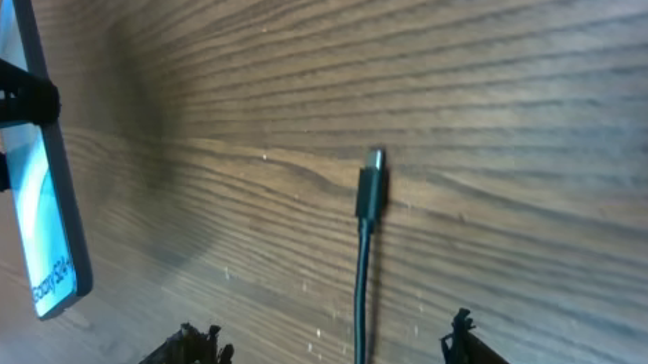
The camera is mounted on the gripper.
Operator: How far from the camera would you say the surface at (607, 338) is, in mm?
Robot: 136 mm.
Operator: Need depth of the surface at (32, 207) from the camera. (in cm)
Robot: 21.5 cm.
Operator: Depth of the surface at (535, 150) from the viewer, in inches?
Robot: 5.6 in.
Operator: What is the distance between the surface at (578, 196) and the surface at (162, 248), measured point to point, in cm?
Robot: 24.1 cm.
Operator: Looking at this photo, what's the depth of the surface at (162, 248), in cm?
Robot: 28.9 cm.
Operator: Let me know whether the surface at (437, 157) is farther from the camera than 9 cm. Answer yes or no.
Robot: Yes.
